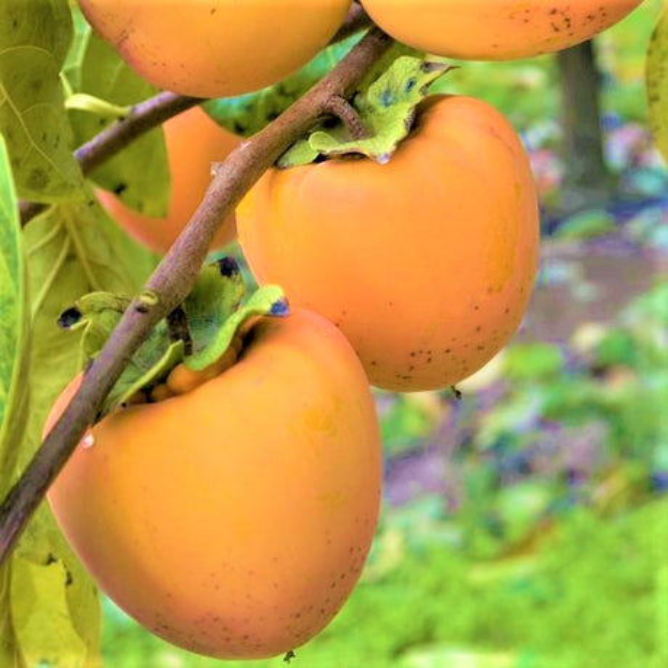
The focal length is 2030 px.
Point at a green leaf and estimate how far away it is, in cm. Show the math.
Location: (160, 344)
Opposite edges: (82, 356), (282, 295)
Apparent size = sqrt((282 - 82)**2 + (356 - 295)**2) = 209 px
Actual size ~ 4.2 cm
Distance from the camera = focal length * actual size / apparent size = 2030 * 4.2 / 209 = 40.8 cm
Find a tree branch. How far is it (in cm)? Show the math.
Location: (159, 116)
Opposite edges: (19, 204), (362, 9)
Apparent size = sqrt((362 - 19)**2 + (204 - 9)**2) = 395 px
Actual size ~ 9.7 cm
Distance from the camera = focal length * actual size / apparent size = 2030 * 9.7 / 395 = 49.9 cm
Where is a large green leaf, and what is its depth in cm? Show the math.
Location: (68, 276)
Opposite edges: (31, 439), (95, 201)
Apparent size = sqrt((95 - 31)**2 + (439 - 201)**2) = 246 px
Actual size ~ 6.7 cm
Distance from the camera = focal length * actual size / apparent size = 2030 * 6.7 / 246 = 55.3 cm
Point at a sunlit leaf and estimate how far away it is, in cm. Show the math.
Location: (140, 154)
Opposite edges: (89, 35), (151, 215)
Apparent size = sqrt((151 - 89)**2 + (215 - 35)**2) = 190 px
Actual size ~ 5.0 cm
Distance from the camera = focal length * actual size / apparent size = 2030 * 5.0 / 190 = 53.4 cm
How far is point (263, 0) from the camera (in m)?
0.42
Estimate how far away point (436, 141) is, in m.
0.43
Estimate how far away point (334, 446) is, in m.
0.40
